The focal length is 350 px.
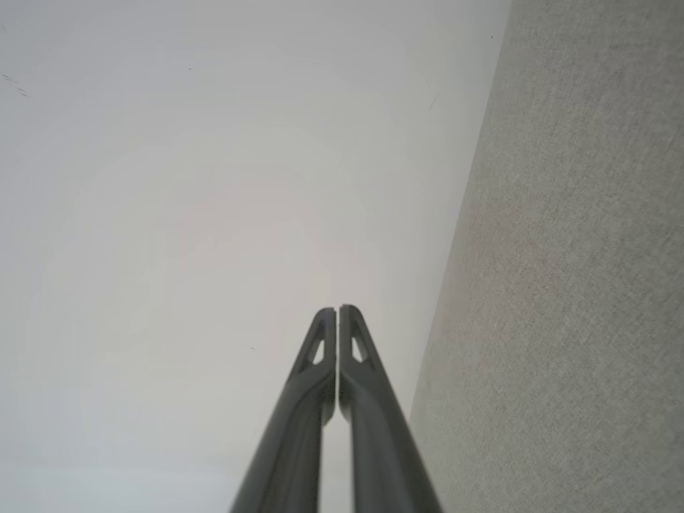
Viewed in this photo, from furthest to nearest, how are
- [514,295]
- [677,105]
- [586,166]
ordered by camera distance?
[514,295] → [586,166] → [677,105]

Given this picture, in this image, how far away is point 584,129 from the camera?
19.3 centimetres

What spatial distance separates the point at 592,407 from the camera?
0.182 metres

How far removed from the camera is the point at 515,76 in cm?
27.7

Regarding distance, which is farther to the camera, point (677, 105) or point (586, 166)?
point (586, 166)

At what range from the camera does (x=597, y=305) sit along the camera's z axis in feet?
0.593

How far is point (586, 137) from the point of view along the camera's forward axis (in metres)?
0.191

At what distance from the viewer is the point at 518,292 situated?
0.257 m

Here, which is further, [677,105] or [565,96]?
[565,96]

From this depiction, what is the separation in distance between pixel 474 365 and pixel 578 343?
146 mm

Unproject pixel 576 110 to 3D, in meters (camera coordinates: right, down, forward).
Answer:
(0.134, -0.084, 0.200)

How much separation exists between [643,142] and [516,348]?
0.502 feet

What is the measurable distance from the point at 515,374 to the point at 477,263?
110 mm

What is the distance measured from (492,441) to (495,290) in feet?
0.404

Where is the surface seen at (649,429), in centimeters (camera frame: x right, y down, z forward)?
(13.3, 7.5, 15.0)

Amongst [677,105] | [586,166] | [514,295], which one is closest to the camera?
[677,105]

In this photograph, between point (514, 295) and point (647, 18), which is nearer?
point (647, 18)

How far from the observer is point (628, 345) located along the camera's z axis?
16.2cm

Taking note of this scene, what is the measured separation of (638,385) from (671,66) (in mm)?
137

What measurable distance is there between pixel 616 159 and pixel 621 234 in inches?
1.45

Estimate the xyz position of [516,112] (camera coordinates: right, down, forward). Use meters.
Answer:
(0.135, -0.112, 0.273)

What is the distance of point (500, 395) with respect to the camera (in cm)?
27.6

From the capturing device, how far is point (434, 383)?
0.469 metres
